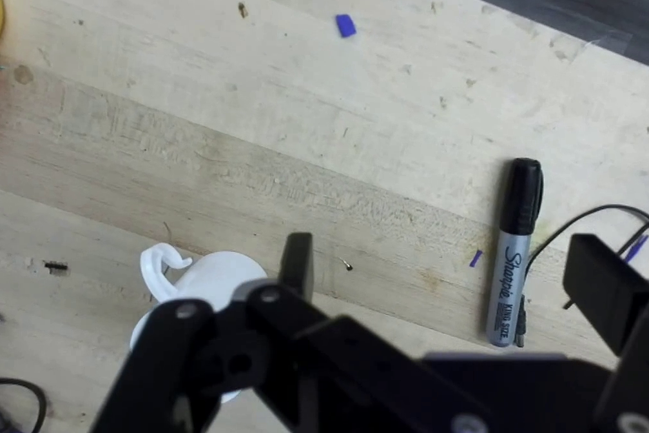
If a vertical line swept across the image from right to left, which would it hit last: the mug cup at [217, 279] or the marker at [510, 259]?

the mug cup

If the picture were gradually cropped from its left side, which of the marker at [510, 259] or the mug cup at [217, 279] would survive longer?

the marker

